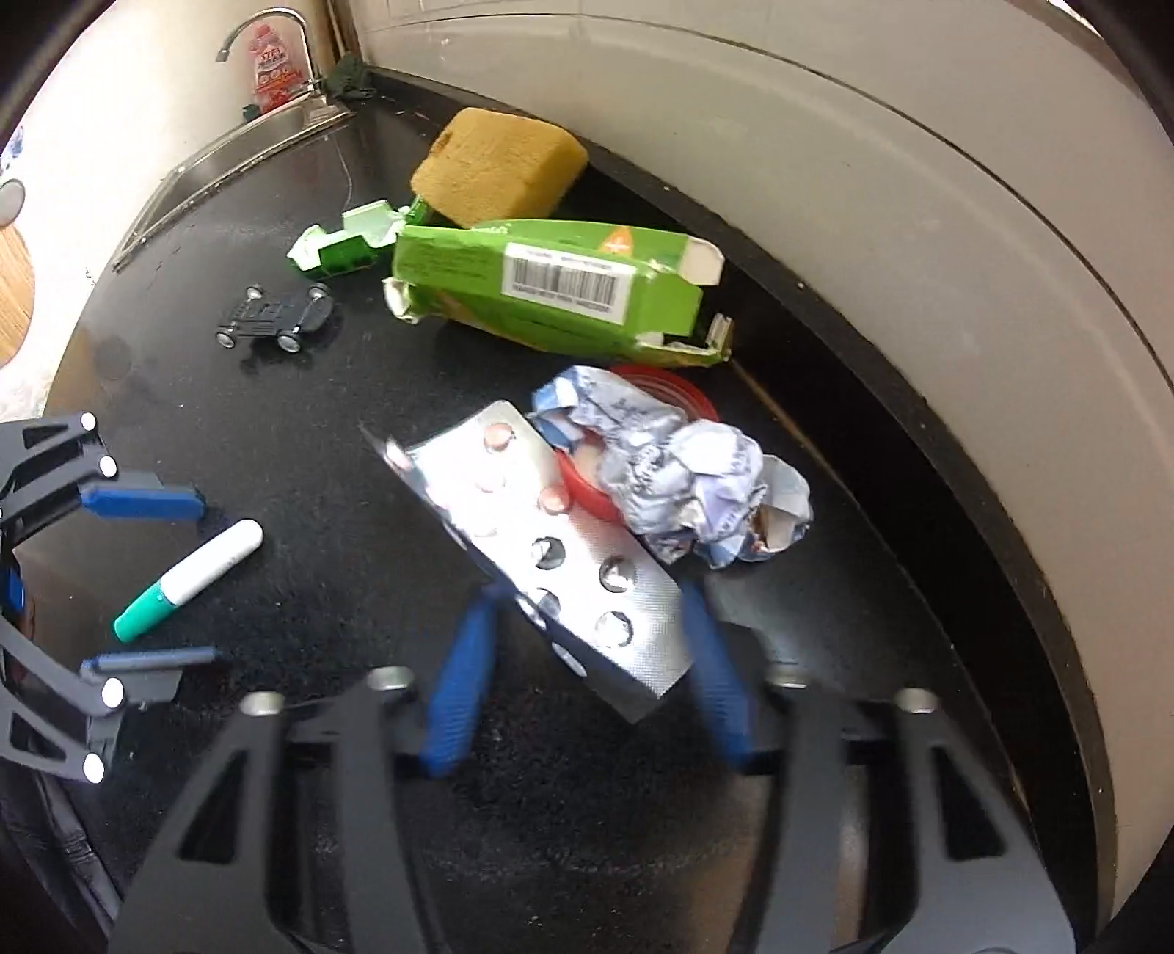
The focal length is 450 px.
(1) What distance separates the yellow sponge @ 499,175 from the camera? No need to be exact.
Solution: 17 centimetres
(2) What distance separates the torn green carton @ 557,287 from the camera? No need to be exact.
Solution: 12 centimetres
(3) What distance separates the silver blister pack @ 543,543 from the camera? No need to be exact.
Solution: 13 centimetres
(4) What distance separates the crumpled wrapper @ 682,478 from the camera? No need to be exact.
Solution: 10 centimetres
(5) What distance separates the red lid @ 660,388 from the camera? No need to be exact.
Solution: 14 centimetres
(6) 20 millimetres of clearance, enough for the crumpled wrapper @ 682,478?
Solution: no
